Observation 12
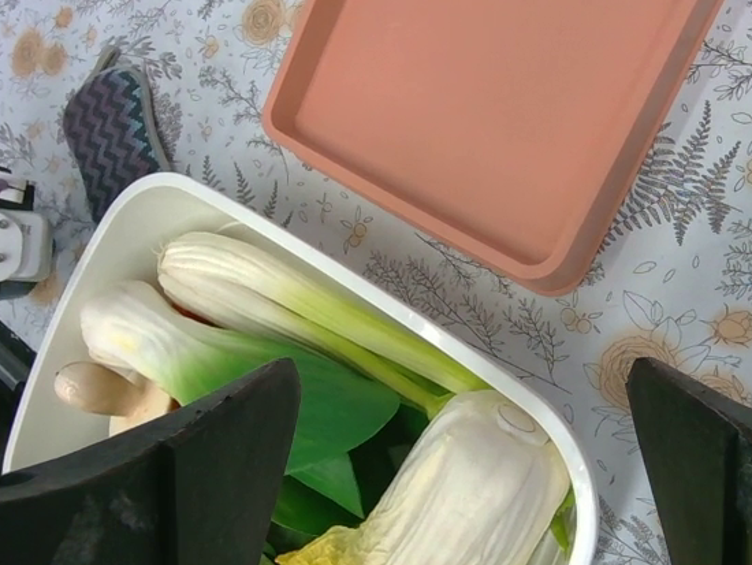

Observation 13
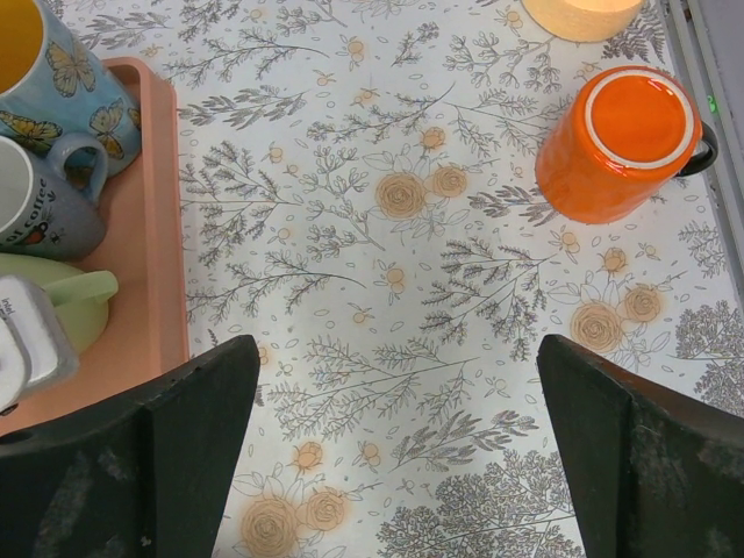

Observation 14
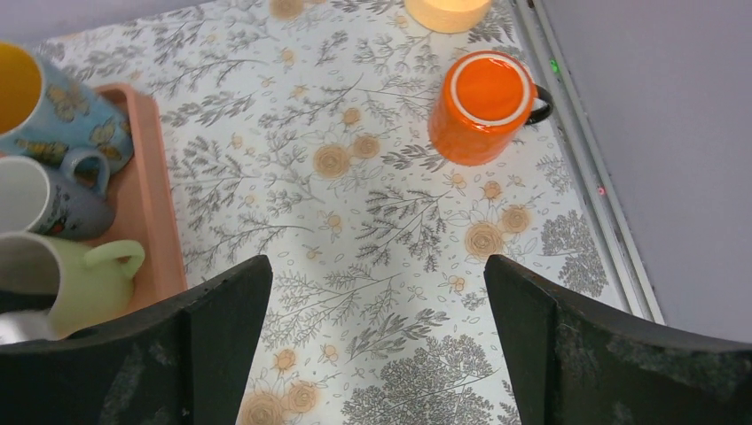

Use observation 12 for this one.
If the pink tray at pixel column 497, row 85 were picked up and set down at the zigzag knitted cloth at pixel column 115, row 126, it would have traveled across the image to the left.
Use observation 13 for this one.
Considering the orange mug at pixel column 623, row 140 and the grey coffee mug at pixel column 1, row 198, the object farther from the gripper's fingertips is the grey coffee mug.
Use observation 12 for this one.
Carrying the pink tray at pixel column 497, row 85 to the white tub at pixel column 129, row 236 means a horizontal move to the left in the frame.
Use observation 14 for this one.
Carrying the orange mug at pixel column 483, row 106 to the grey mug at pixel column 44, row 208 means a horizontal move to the left in the frame.
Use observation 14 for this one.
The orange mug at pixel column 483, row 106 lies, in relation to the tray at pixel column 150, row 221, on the right side of it in the image.
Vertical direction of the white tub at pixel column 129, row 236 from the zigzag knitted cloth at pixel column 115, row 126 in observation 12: down
